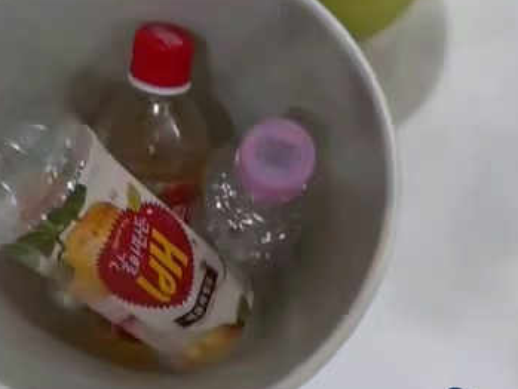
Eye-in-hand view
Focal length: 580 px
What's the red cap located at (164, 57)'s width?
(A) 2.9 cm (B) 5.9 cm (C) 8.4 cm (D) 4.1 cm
(A)
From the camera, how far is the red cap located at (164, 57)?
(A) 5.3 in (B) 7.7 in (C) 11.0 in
(C)
